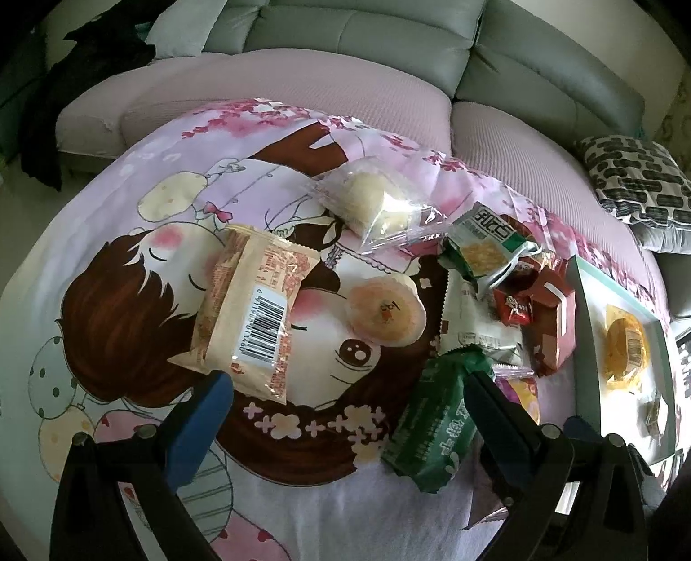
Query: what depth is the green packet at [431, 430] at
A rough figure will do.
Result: About 11 centimeters
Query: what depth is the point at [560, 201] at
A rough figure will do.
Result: About 36 centimeters
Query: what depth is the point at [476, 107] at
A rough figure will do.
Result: About 63 centimeters
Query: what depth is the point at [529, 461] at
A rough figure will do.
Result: About 5 centimeters
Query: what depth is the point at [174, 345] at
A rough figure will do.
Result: About 14 centimeters
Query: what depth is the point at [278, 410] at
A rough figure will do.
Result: About 14 centimeters
